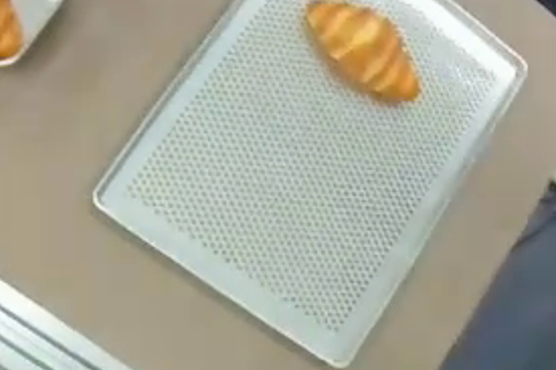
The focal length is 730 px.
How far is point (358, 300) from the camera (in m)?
0.75
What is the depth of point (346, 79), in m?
0.76
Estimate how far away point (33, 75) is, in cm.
68.2
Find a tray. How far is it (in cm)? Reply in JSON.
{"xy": [263, 178], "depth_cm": 73.2}
